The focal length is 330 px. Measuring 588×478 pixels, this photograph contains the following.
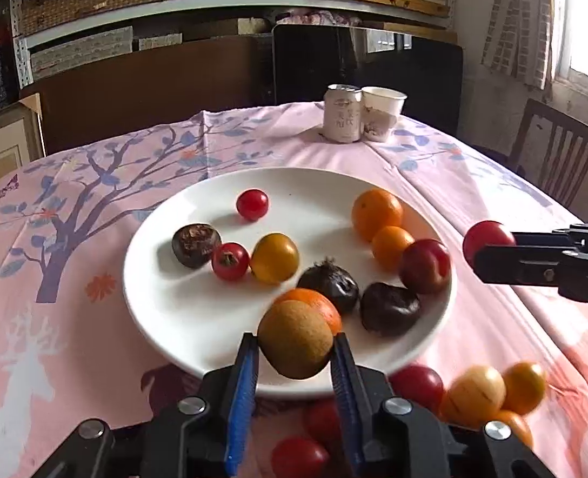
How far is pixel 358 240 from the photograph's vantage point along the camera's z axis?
304 mm

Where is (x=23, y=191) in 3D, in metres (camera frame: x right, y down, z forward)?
(-0.440, -0.087, 0.407)

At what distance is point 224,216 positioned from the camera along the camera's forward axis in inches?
12.62

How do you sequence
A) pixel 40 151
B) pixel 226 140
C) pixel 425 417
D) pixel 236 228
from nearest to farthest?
pixel 425 417
pixel 236 228
pixel 226 140
pixel 40 151

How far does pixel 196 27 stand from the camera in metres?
1.073

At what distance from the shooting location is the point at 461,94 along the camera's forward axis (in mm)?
1460

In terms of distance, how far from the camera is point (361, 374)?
93mm

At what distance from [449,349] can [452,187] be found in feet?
0.860

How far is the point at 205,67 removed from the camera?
105.3 cm

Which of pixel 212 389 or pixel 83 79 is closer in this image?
pixel 212 389

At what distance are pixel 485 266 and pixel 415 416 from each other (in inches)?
3.93

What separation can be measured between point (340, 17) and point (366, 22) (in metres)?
0.127

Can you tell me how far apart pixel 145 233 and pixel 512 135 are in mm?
1612

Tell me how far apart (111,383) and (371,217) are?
0.791ft

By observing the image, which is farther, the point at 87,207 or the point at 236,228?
the point at 87,207

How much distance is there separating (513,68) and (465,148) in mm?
1083

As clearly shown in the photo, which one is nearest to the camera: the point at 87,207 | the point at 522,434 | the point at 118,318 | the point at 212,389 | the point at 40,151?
the point at 212,389

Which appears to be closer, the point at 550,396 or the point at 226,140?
the point at 550,396

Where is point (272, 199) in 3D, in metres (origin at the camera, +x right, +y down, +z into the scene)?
(-0.023, -0.042, 0.348)

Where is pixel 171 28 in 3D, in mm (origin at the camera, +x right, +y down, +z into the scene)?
(-467, -821, 1039)

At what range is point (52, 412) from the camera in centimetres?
15.6

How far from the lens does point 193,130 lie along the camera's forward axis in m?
0.545

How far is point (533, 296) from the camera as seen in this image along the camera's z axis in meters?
0.250
